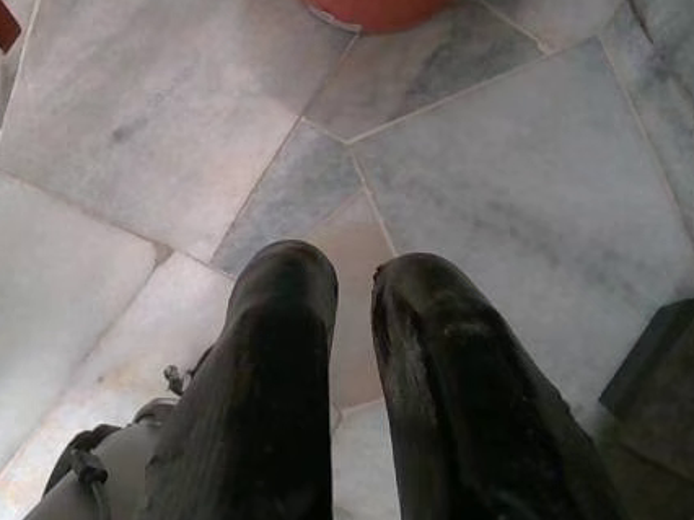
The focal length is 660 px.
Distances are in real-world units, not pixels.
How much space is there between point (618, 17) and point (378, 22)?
269 millimetres

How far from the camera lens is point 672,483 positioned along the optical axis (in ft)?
1.66

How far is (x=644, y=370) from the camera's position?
2.090 feet

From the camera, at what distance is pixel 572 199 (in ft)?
2.23

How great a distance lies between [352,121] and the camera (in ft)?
2.12

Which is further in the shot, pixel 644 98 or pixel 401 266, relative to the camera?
pixel 644 98

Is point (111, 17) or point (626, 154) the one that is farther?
point (626, 154)

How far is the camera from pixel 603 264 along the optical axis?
2.247 feet

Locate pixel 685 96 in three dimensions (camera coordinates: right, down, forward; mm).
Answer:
(349, -169, 697)

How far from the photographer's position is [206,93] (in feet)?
2.06

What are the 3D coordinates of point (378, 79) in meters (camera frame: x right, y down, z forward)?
(0.031, -0.179, 0.650)

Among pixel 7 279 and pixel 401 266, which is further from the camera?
pixel 7 279

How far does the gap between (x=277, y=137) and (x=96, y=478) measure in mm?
443

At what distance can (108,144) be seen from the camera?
613 mm

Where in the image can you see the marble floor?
[513, 183]

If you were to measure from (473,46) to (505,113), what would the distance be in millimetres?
75

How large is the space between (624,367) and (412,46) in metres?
0.39

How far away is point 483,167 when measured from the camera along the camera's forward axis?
665mm
